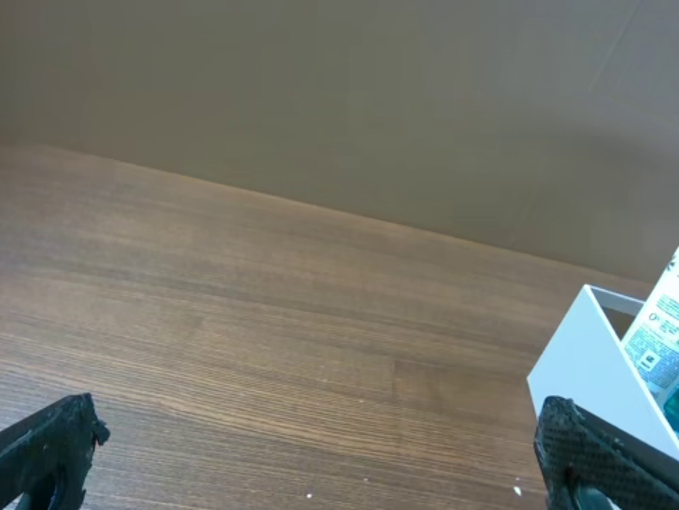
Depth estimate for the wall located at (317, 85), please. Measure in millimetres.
558
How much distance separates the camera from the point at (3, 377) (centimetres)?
28.2
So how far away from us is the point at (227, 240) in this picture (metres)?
0.495
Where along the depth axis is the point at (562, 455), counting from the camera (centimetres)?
8.7
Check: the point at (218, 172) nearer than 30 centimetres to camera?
no
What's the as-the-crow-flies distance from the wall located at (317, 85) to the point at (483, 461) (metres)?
0.439
